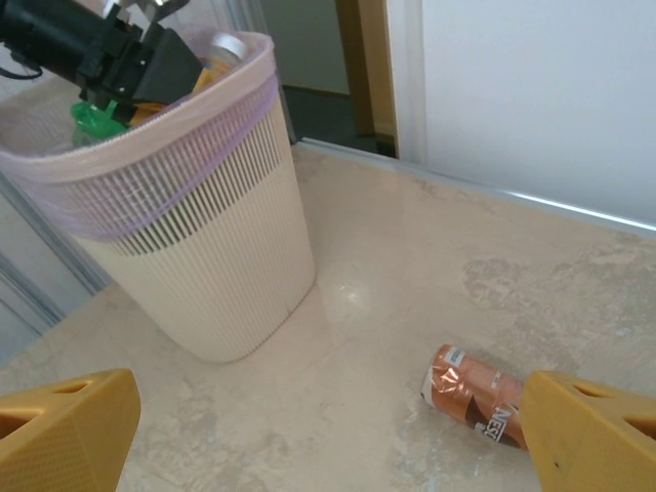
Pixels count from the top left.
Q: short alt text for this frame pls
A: Gripper view of a Nescafe can beside a waste basket
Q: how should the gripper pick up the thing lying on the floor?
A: Grip gently across its middle.
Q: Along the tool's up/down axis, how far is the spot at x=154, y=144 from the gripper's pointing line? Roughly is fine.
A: up by 7 mm
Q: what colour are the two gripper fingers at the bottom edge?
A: Yellow
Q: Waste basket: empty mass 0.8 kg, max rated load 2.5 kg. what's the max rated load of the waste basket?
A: The waste basket's max rated load is 2.5 kg.
